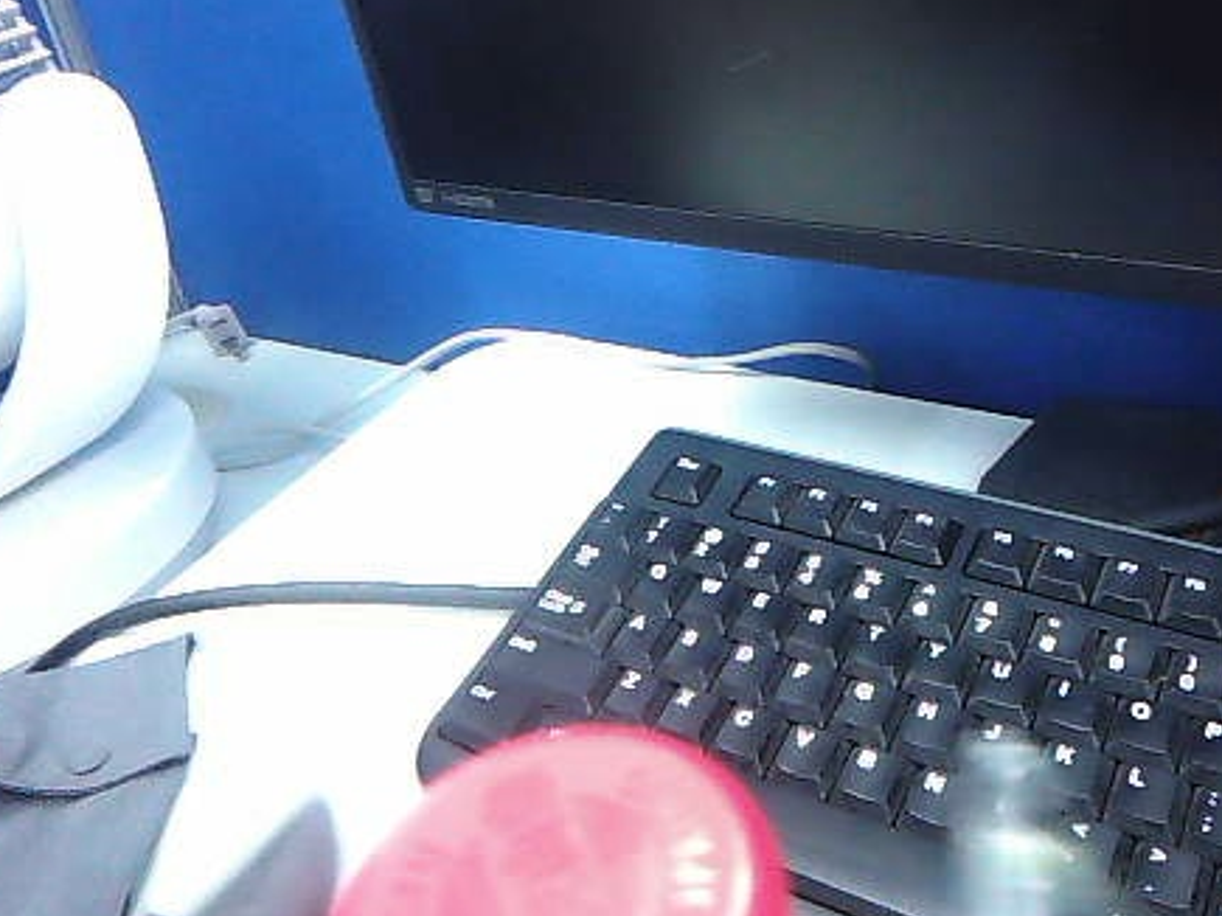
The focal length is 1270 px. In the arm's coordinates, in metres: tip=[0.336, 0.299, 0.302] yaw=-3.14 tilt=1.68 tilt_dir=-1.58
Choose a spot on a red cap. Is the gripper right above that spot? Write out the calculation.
Red cap: at (588, 841)
Going straight down, the gripper lands at: (663, 785)
Offset right in the image ≈ -0.004 m
Offset up in the image ≈ -0.007 m
Image right, in the arm's axes = (cos(yaw), sin(yaw)) = (cos(-3.14), sin(-3.14)) = (-1.000, -0.002)
Image up, in the arm's axes = (-sin(yaw), cos(yaw)) = (0.002, -1.000)
Move = offset right * image right + offset up * image up = -0.004 * (-1.000, -0.002) + (-0.007) * (0.002, -1.000) = (0.004, 0.007) m
New position = tip + move = (0.336, 0.299) + (0.004, 0.007) = (0.340, 0.306) m
Distance to move = sqrt(0.004^2 + 0.007^2) = 0.008 m
Lined up (within 0.02 m)? 0.008 < 0.02, so yes
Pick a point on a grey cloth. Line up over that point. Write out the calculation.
Grey cloth: at (21, 790)
Going straight down, the gripper lands at: (663, 785)
Offset right in the image ≈ -0.249 m
Offset up in the image ≈ 0.203 m
Image right, in the arm's axes = (cos(yaw), sin(yaw)) = (cos(-3.14), sin(-3.14)) = (-1.000, -0.002)
Image up, in the arm's axes = (-sin(yaw), cos(yaw)) = (0.002, -1.000)
Move = offset right * image right + offset up * image up = -0.249 * (-1.000, -0.002) + 0.203 * (0.002, -1.000) = (0.249, -0.203) m
New position = tip + move = (0.336, 0.299) + (0.249, -0.203) = (0.585, 0.096) m
Distance to move = sqrt(0.249^2 + (-0.203)^2) = 0.321 m
Lined up already (within 0.02 m)? 0.321 >= 0.02, so no
